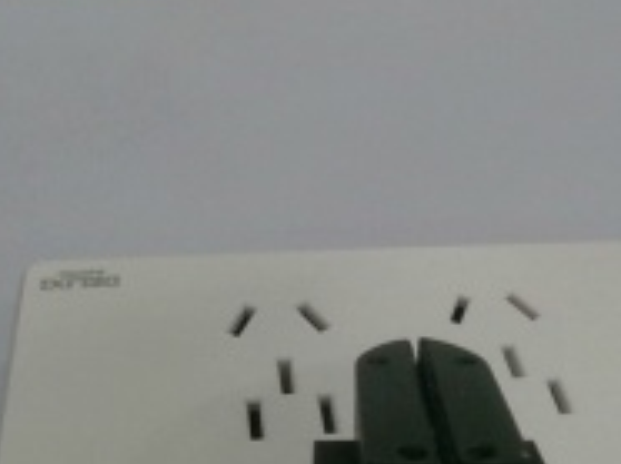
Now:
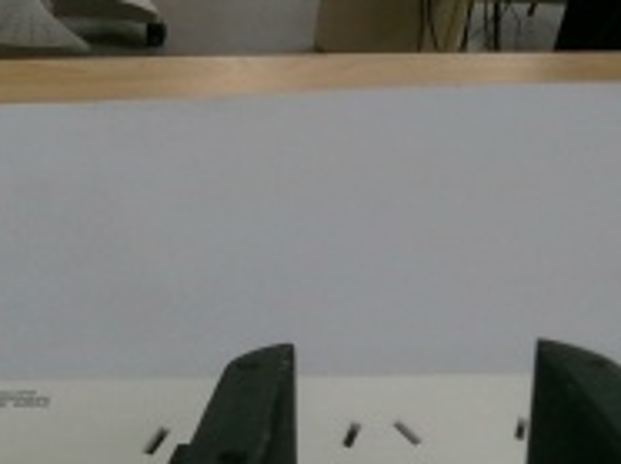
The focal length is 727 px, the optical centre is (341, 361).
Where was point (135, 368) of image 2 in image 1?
[206, 248]
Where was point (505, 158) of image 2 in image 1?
[598, 7]
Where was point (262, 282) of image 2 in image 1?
[337, 151]
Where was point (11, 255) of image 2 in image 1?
[63, 130]
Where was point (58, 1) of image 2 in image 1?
out of view
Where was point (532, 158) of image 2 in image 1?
out of view
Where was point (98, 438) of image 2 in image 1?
[178, 319]
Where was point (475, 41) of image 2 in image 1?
out of view
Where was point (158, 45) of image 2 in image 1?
out of view
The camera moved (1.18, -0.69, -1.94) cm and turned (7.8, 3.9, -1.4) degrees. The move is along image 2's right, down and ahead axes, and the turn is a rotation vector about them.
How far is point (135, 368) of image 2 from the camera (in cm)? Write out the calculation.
Same point in image 1: (206, 248)
Lens distortion: small
Without the rotation = (206, 248) rotated by (-7.8, -3.9, 1.4) degrees = (158, 343)
Disparity in y = 343 - 368 = -25 px
Pixels from centre = 343 - 361 = -18 px
Depth = (focal length * move down - pixels from centre * move ahead) / disparity = (727 * (-0.69) - (-18) * (-1.94)) / (-25) = (-501.63 - 34.92) / (-25) = -536.55 / (-25) = 21.5 cm
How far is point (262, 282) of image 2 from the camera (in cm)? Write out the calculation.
Same point in image 1: (337, 151)
Lens distortion: small
Without the rotation = (337, 151) rotated by (-7.8, -3.9, 1.4) degrees = (292, 254)
Disparity in x = 292 - 262 = 30 px
Pixels from centre = 292 - 341 = -49 px
Depth = (focal length * move right - pixels from centre * move ahead) / disparity = (727 * 1.18 - (-49) * (-1.94)) / 30 = (857.86 - 95.06) / 30 = 762.8 / 30 = 25.4 cm
